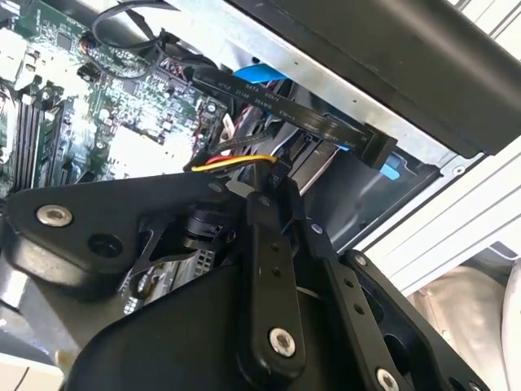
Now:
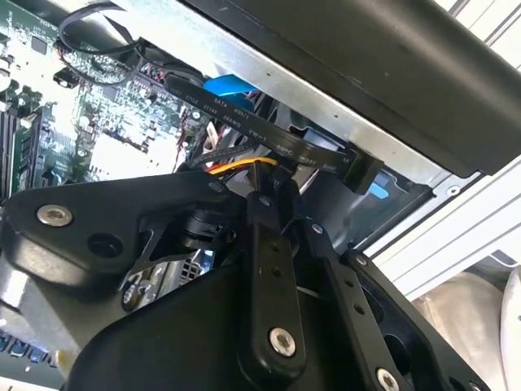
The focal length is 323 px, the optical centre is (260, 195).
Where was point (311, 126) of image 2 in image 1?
[330, 112]
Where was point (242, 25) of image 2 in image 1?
[275, 19]
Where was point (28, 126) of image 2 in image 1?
[51, 119]
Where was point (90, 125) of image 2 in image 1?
[110, 117]
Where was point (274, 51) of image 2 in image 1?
[302, 42]
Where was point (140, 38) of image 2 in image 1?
[162, 34]
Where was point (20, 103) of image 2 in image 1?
[44, 97]
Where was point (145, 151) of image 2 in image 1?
[161, 143]
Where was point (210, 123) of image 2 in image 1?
[226, 115]
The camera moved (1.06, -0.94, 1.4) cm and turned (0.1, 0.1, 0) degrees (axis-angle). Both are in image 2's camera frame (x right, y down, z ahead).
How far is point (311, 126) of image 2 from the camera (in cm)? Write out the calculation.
Match in image 1: (330, 112)
Lens distortion: small
Without the rotation = (330, 112) rotated by (-0.1, -0.1, 0) degrees = (329, 113)
Parallax in x = 329 - 311 = 18 px
Pixels from centre = 329 - 260 = 69 px
Depth = (focal length * move right - pixels from centre * move ahead) / parallax = (323 * 1.06 - 69 * 1.4) / 18 = (342.38 - 96.6) / 18 = 245.78 / 18 = 13.7 cm
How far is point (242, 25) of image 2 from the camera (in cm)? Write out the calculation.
Match in image 1: (275, 19)
Lens distortion: small
Without the rotation = (275, 19) rotated by (-0.1, -0.1, 0) degrees = (274, 20)
Parallax in x = 274 - 242 = 32 px
Pixels from centre = 274 - 260 = 14 px
Depth = (focal length * move right - pixels from centre * move ahead) / parallax = (323 * 1.06 - 14 * 1.4) / 32 = (342.38 - 19.6) / 32 = 322.78 / 32 = 10.1 cm
